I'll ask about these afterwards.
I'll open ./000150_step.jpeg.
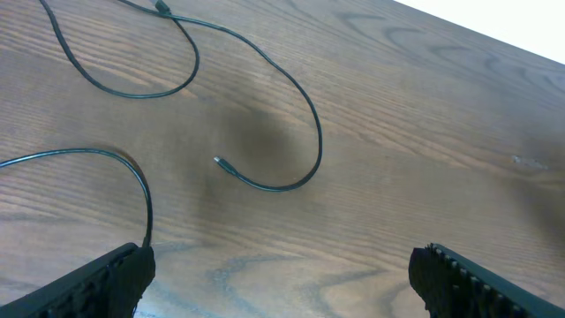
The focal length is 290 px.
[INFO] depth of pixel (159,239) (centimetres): 31.2
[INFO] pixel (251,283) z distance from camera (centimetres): 32.2
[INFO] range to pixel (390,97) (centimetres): 48.5
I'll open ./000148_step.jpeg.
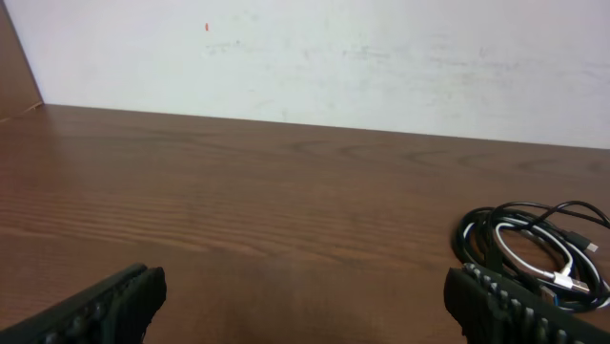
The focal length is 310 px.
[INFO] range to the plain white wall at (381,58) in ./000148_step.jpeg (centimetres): 54.8
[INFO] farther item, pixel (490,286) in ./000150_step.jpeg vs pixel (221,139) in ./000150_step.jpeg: pixel (221,139) in ./000150_step.jpeg
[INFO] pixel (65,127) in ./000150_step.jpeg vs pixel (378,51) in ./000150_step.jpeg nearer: pixel (65,127) in ./000150_step.jpeg
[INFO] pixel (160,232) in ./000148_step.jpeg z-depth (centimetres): 34.0
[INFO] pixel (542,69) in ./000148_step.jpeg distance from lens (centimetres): 54.5
